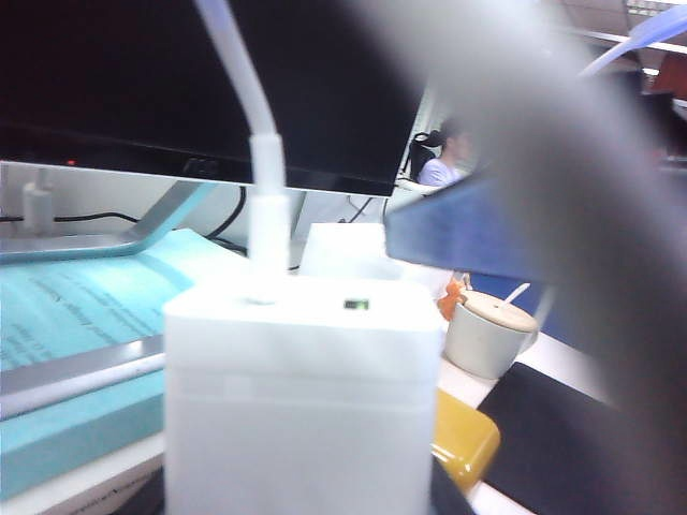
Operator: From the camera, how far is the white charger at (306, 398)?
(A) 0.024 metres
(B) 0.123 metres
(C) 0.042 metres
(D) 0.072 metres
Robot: D
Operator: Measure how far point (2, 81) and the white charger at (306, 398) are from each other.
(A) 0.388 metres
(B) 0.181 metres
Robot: B
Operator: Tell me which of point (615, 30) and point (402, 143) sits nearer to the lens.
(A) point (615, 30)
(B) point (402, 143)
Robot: B
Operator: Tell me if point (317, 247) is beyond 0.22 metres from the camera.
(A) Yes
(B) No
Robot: A
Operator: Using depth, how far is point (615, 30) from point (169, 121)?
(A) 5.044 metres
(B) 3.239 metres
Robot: A
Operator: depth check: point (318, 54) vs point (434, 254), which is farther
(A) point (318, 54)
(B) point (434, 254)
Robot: A
